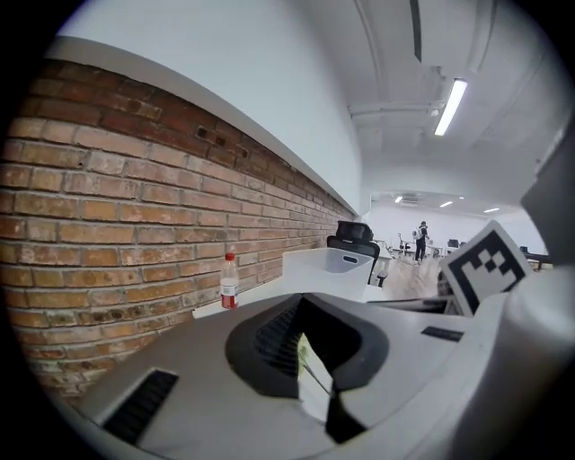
- distance camera the surface at (230, 183)
Use millimeters.
= 477
- Verify: the surface at (342, 112) has smaller depth from the camera than the surface at (257, 157). (yes/no)
= no
- what is distance of the surface at (202, 125) to the camera
Use millimeters.
= 339
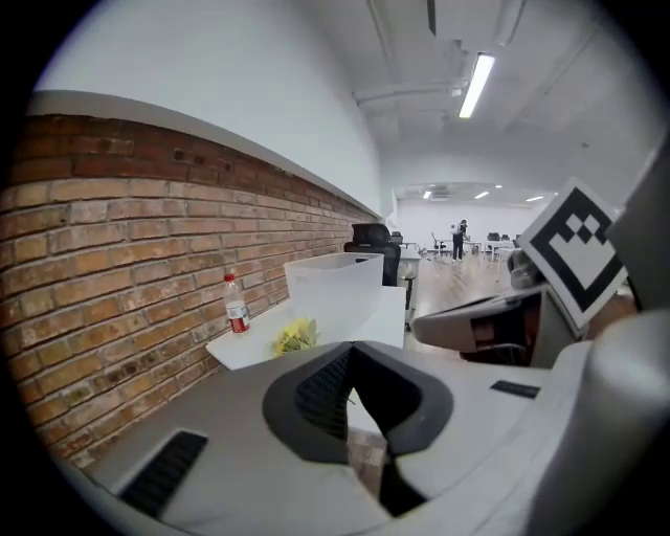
- distance camera the surface at (471, 286)
Use millimeters.
= 2599
- Verify: the surface at (361, 238) has smaller depth from the camera than the surface at (451, 283). (yes/no)
= yes
- what is distance of the surface at (472, 180) to the camera
Use millimeters.
= 2206
